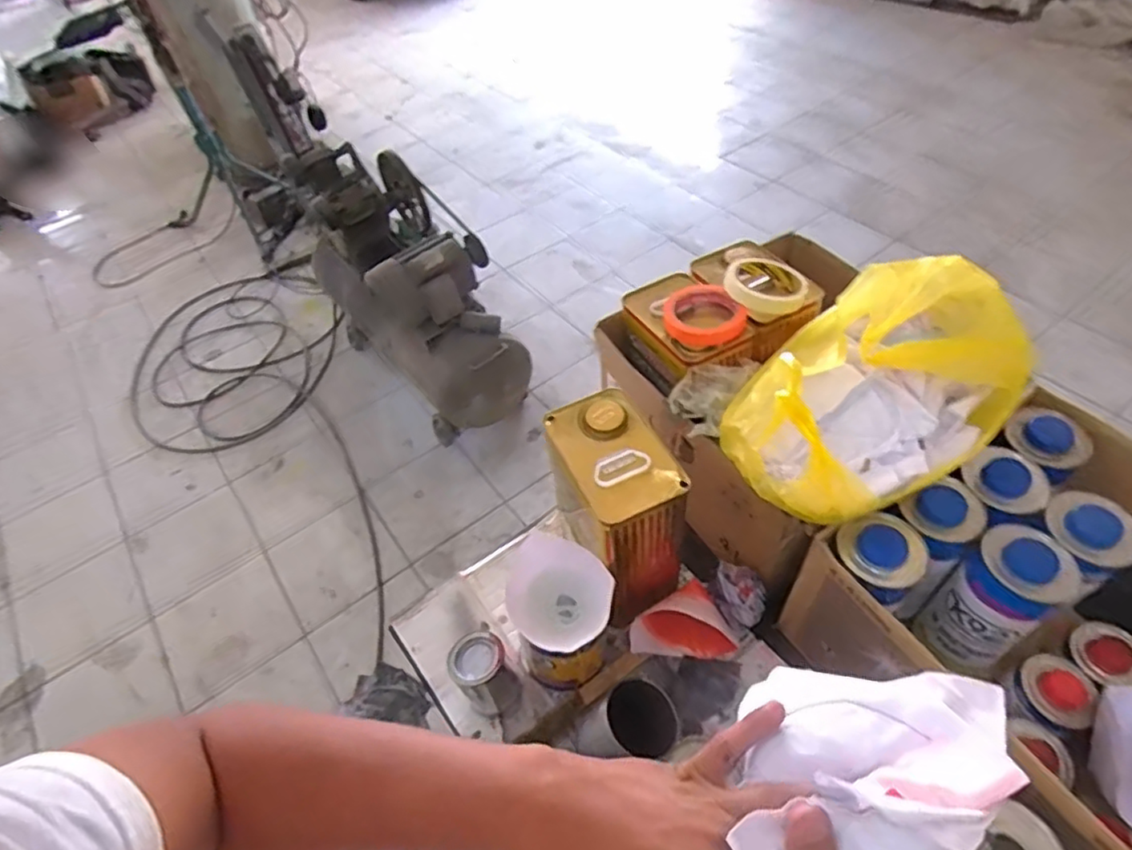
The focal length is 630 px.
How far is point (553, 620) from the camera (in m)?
0.672
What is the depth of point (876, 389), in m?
0.589
